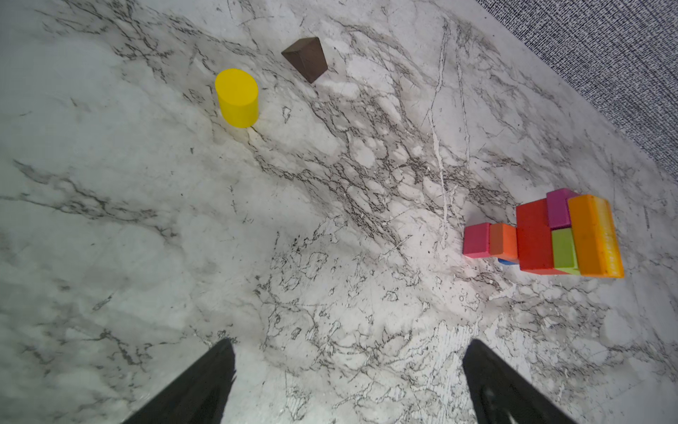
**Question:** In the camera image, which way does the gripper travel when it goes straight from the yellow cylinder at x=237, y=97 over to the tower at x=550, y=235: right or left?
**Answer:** right

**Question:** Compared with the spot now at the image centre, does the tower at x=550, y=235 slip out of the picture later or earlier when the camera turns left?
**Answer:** earlier

